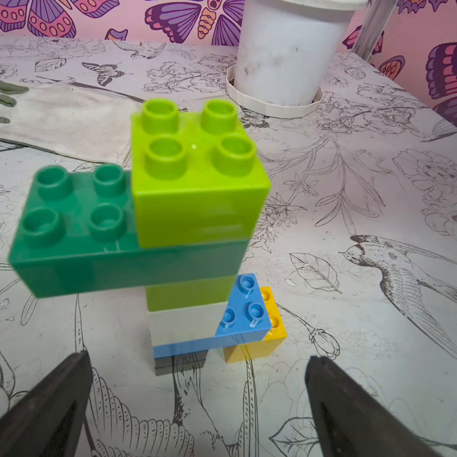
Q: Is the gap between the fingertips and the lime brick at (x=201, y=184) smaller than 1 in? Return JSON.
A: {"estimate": false}
